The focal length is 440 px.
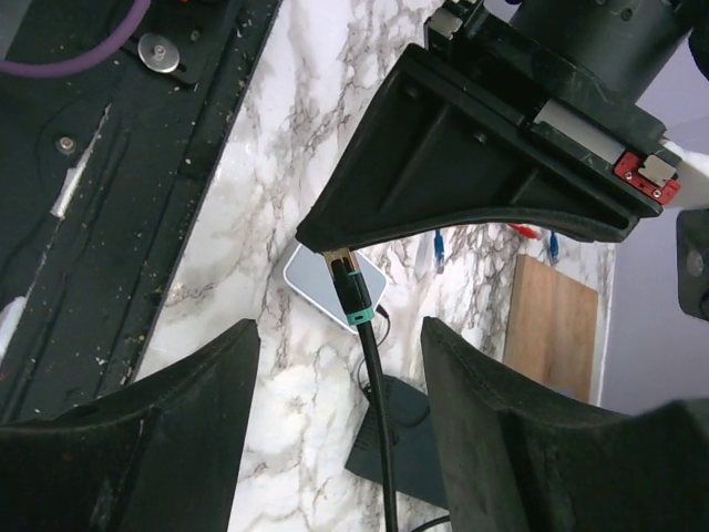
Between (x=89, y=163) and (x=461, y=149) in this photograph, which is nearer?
(x=461, y=149)

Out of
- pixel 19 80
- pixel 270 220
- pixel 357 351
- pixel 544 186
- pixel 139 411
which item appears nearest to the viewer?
pixel 139 411

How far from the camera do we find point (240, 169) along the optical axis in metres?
0.378

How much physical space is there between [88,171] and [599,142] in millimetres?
322

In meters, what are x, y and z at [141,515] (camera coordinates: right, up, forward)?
(-0.035, -0.040, 0.069)

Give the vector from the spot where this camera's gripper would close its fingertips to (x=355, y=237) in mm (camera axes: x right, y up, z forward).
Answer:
(5, 32, 28)

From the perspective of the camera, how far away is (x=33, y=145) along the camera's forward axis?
289mm

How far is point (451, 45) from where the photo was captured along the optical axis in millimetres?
140

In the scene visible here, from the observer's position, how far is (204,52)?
0.357 meters

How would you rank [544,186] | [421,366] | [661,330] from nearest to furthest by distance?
[544,186] < [421,366] < [661,330]

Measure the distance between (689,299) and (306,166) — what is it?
0.325 m

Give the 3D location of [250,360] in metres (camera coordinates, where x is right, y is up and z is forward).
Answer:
(-0.032, -0.028, 0.132)

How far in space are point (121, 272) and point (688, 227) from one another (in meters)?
0.341

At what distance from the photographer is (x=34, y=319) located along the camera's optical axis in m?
0.287

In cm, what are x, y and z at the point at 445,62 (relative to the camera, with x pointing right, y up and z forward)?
(3.1, 7.1, 15.0)

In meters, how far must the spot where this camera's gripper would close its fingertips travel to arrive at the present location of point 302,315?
0.262

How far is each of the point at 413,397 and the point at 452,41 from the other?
37.4 centimetres

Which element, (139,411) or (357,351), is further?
(357,351)

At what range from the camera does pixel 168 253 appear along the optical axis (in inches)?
13.43

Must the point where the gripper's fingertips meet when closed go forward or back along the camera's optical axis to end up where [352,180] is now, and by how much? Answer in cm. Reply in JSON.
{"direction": "forward", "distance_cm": 2.5}

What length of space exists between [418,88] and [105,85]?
0.270m

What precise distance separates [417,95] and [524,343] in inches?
19.83

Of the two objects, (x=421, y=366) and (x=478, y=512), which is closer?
(x=478, y=512)

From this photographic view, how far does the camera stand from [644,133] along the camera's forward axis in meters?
0.131

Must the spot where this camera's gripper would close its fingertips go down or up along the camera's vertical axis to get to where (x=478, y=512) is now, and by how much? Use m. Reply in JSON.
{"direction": "down", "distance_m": 0.026}

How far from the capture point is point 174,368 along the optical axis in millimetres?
97

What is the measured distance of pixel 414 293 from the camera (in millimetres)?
492
